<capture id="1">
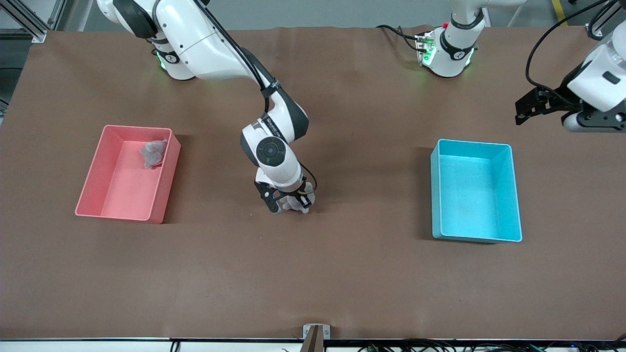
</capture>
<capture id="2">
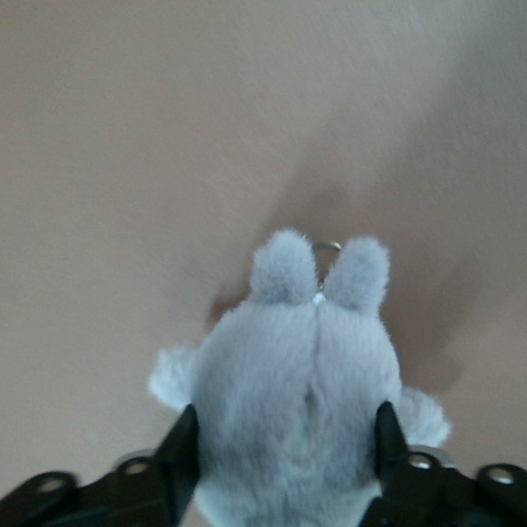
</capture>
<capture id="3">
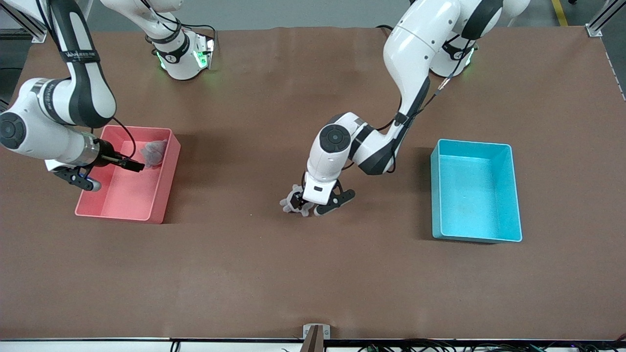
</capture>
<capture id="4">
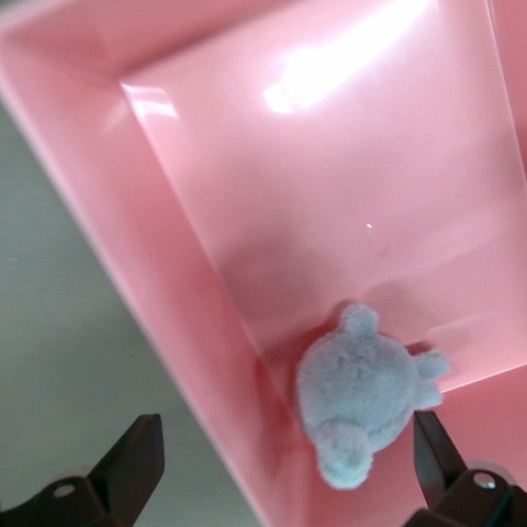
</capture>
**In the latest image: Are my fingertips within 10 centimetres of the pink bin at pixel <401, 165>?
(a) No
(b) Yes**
a

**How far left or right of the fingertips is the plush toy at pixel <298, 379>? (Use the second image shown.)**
0.5 centimetres to the right

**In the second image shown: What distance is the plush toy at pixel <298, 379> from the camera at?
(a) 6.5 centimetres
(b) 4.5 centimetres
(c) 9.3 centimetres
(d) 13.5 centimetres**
d

